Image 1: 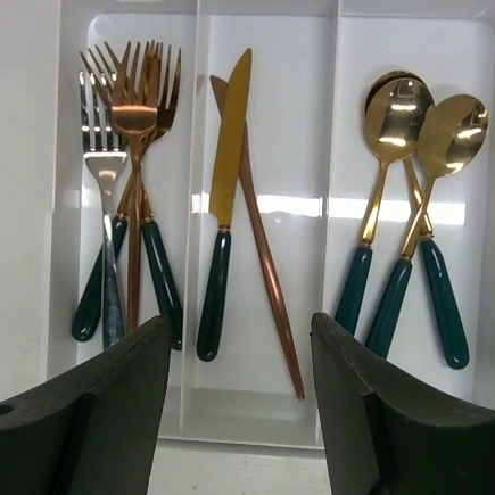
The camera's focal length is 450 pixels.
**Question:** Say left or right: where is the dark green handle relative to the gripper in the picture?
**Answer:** Right.

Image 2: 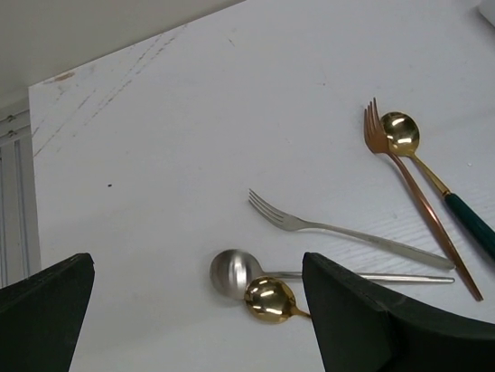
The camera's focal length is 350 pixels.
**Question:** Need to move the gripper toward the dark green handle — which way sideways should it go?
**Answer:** Right.

